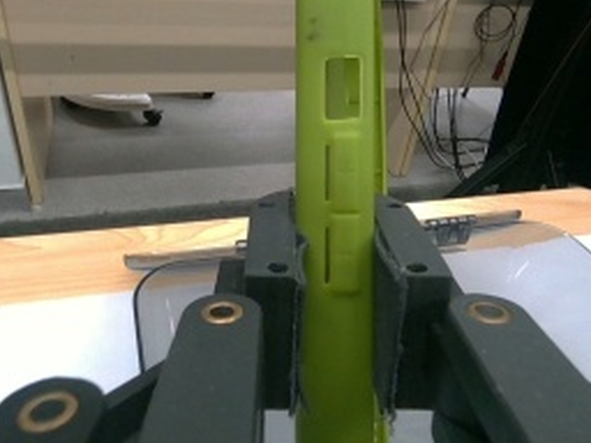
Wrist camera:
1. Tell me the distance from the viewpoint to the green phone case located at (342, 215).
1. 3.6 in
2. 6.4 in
1
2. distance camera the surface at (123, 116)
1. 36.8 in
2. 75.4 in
2
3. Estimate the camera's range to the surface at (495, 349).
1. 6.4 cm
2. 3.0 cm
1
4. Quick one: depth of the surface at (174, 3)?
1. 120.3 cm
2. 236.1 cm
1
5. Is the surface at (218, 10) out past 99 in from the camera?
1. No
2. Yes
1
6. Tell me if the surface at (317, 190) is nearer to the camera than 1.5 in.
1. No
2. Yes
1
